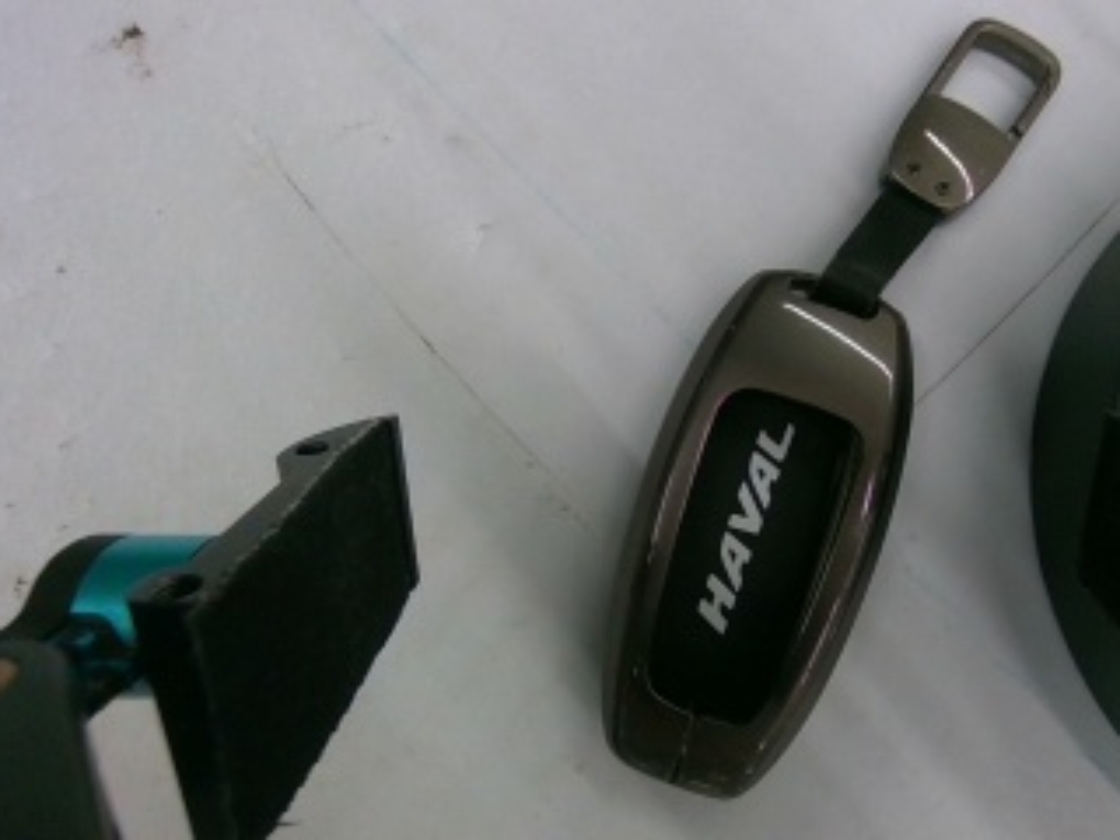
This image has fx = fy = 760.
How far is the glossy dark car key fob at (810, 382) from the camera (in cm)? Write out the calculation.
Actual size ≈ 13.0 cm
Edge pixels: (662, 778), (914, 106)
Apparent size = sqrt((914 - 662)^2 + (778 - 106)^2) = 718 px
Depth = focal length * actual size / apparent size = 760 * 13.0 / 718 = 13.8 cm
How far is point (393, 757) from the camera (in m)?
0.137
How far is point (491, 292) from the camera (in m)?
0.148
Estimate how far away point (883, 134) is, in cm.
15.0
